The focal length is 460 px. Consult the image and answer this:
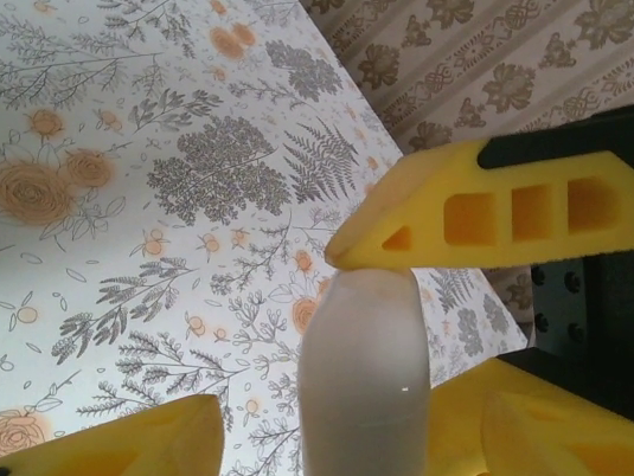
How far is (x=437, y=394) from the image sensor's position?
0.12 metres

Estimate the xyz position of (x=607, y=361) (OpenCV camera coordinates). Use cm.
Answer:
(8.2, 3.5, 12.5)

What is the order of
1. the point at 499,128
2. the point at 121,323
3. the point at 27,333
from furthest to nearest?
the point at 499,128, the point at 121,323, the point at 27,333

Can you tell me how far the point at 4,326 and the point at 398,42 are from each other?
612mm

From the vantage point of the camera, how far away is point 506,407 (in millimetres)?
79

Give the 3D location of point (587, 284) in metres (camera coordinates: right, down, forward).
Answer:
(0.077, 0.013, 0.127)

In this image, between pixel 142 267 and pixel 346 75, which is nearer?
pixel 142 267

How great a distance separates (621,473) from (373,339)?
0.142ft

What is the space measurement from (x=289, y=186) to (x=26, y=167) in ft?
0.74

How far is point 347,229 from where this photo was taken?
10.0 centimetres

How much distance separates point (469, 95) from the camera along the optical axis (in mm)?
647

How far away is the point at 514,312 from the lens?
0.72 metres

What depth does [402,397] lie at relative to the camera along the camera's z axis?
75 mm

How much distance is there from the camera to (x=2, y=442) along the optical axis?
0.23 metres

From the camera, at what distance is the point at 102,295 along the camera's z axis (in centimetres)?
28.9

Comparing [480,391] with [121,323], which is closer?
[480,391]

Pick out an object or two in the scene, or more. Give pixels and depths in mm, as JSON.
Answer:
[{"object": "whitish case", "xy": [363, 410], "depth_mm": 74}]

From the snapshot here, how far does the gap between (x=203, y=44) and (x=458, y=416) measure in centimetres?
45.3
